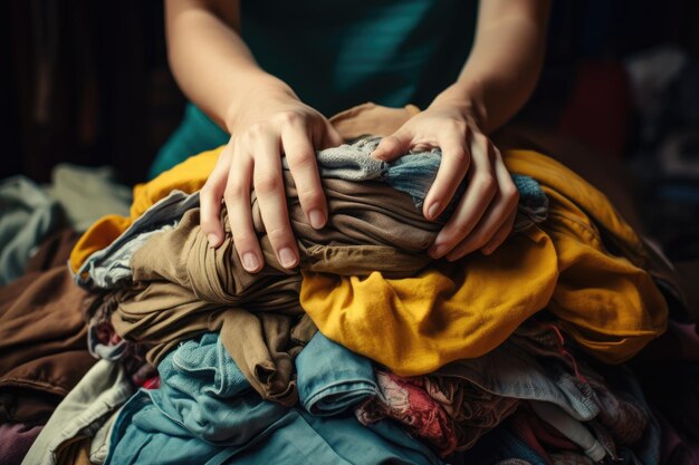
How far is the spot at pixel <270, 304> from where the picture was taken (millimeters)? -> That's 952 millimeters.
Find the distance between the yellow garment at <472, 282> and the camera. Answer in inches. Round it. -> The camera is 37 inches from the yellow garment at <472, 282>.
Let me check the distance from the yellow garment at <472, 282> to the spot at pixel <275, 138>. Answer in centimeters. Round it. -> My estimate is 22 centimeters.
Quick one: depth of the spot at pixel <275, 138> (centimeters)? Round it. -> Depth: 97 centimeters.
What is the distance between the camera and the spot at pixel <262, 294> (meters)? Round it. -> That's 0.95 meters.
